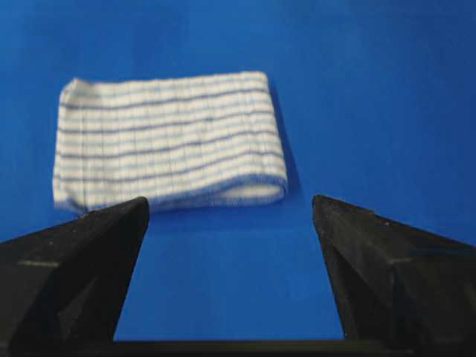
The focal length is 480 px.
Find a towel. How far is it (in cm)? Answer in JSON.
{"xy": [167, 139], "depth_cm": 39.7}
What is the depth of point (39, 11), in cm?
50.5
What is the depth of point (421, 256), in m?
0.09
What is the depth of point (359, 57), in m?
0.48
